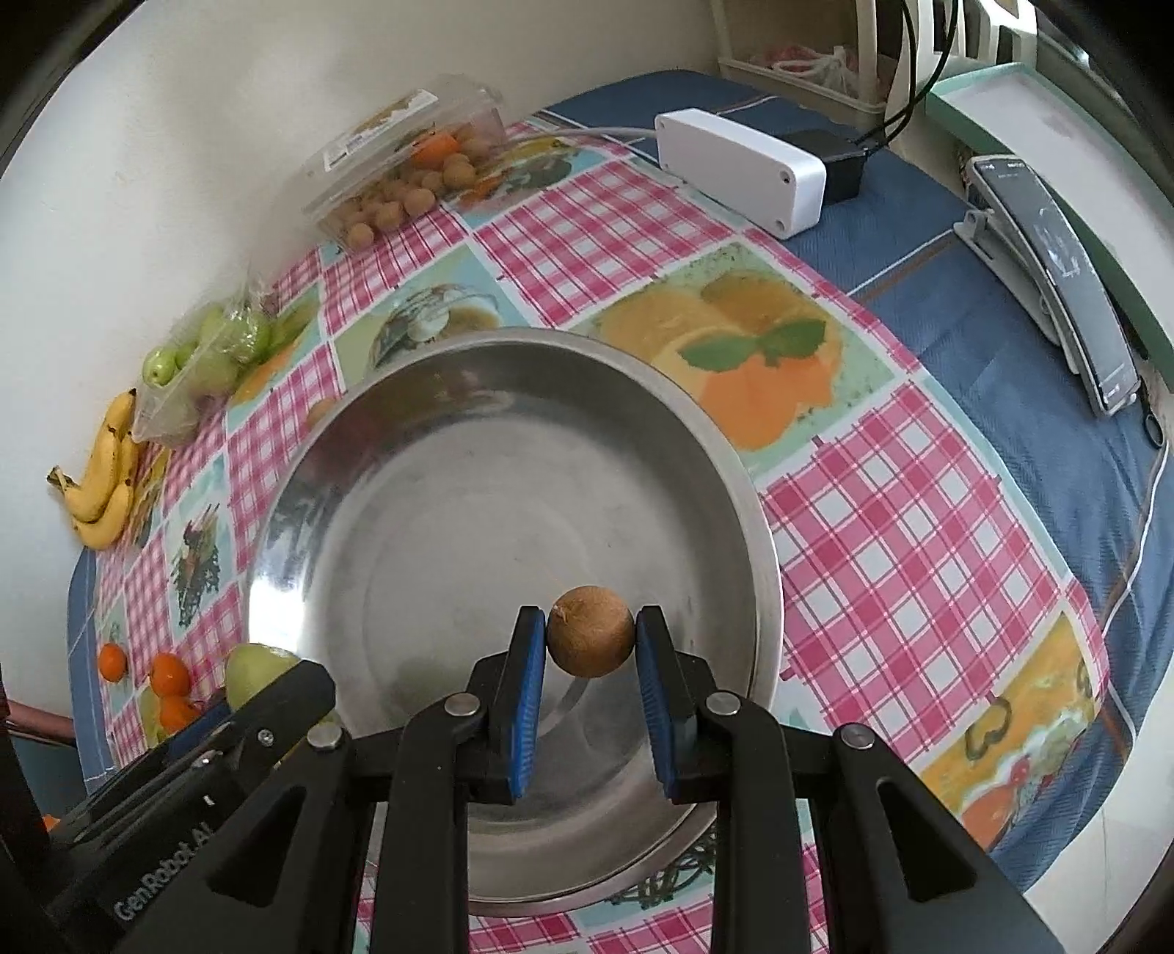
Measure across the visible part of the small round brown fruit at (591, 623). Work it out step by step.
True size ≈ 2.5 cm
Edge pixels: (591, 585), (591, 677)
Apparent size = 677 - 585 = 92 px
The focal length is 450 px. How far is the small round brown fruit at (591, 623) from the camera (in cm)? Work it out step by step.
Depth = focal length * true size / apparent size = 450 * 2.5 / 92 = 12.2 cm
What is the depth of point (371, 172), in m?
0.233
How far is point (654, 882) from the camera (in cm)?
12.3
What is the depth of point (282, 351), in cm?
28.9
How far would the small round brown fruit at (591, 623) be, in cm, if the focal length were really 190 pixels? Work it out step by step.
Depth = focal length * true size / apparent size = 190 * 2.5 / 92 = 5.2 cm
